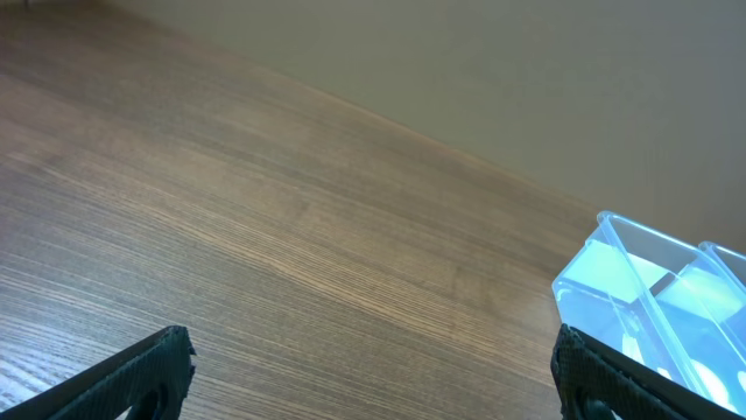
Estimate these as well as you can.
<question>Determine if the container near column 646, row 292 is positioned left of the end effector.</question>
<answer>no</answer>
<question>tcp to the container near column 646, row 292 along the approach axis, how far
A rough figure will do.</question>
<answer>Around 6 in to go.</answer>
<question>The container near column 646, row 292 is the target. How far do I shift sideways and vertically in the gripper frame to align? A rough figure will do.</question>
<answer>It's 8 in right and 4 in down in the gripper's frame.</answer>
